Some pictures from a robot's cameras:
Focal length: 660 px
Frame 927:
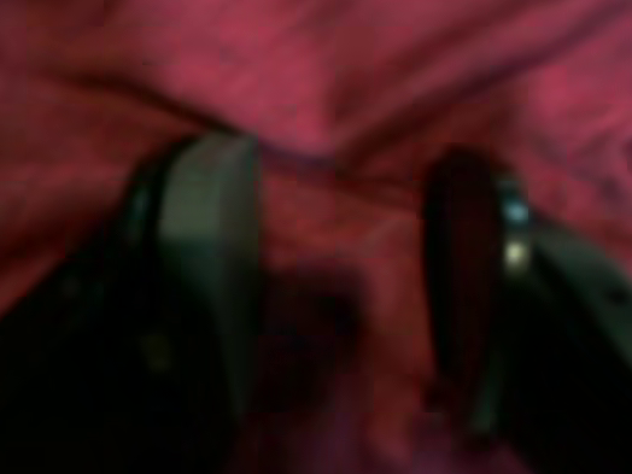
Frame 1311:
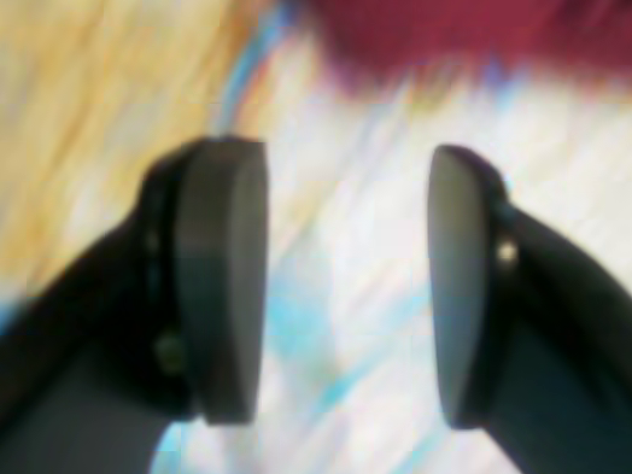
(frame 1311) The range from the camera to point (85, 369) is 7.4 cm.
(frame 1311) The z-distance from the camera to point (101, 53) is 16.0 cm.
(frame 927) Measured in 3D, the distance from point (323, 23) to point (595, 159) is 5.2 cm.
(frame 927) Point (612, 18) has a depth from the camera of 11.5 cm.
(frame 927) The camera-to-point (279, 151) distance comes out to 10.5 cm.
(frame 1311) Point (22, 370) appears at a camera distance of 6.9 cm.
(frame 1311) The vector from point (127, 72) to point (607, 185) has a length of 15.4 cm.
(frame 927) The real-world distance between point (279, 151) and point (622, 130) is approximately 6.1 cm.
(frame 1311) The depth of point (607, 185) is 21.5 cm.
